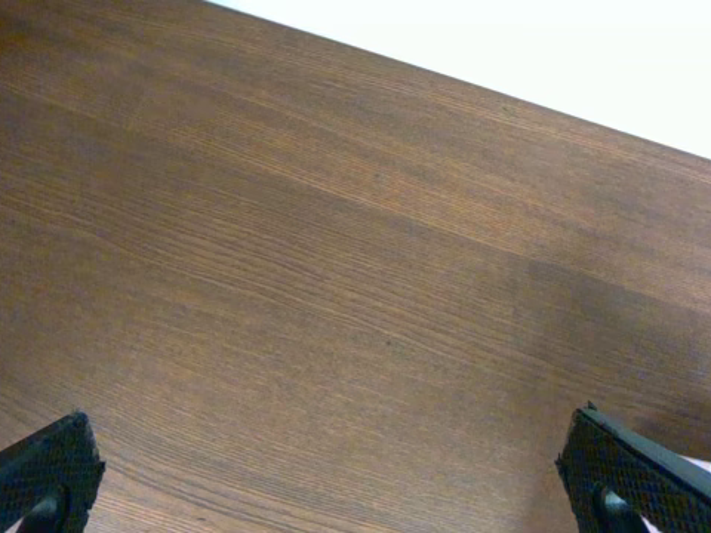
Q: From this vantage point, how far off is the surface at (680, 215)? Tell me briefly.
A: 45.0 centimetres.
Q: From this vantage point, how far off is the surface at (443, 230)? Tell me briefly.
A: 42.3 centimetres.
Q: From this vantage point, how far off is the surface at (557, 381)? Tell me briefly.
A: 40.2 centimetres.
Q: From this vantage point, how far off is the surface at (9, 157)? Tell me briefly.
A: 39.9 centimetres.
